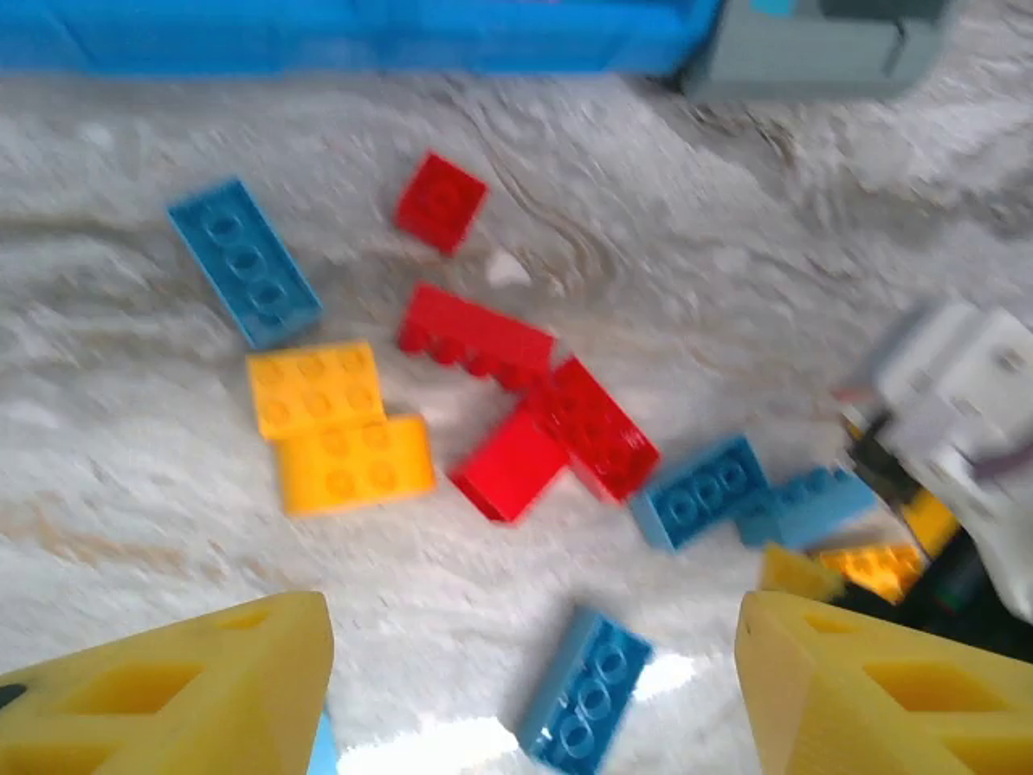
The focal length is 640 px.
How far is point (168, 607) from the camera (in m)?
0.238
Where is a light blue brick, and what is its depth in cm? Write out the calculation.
Position in the image: (585, 687)
Edges: (541, 673), (623, 712)
Size in the image = sqrt((623 - 541)^2 + (712 - 673)^2) = 91 px
Physical size ≈ 3.8 cm
Distance = focal length * physical size / size in the image = 640 * 3.8 / 91 = 26.7 cm
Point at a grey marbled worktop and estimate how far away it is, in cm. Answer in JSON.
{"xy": [775, 242], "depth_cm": 36.4}
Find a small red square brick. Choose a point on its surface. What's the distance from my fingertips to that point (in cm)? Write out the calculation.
Where the fingertips would meet: pixel (533, 626), depth ≈ 9.3 cm
Small red square brick: pixel (439, 201), depth ≈ 28.0 cm
Ahead = object depth - fingertip depth = 28.0 - 9.3 = 18.7 cm
Right of the fingertips ≈ -3.9 cm
Down from the fingertips ≈ -11.8 cm
Straight-line distance = sqrt(ahead^2 + right^2 + down^2) = sqrt(18.7^2 + (-3.9)^2 + (-11.8)^2) = 22.5 cm
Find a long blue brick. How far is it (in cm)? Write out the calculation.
Position in the image: (244, 283)
Edges: (198, 193), (293, 335)
Size in the image = sqrt((293 - 198)^2 + (335 - 193)^2) = 171 px
Physical size ≈ 6.6 cm
Distance = focal length * physical size / size in the image = 640 * 6.6 / 171 = 24.7 cm
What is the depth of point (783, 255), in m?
0.364
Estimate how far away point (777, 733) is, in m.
0.080
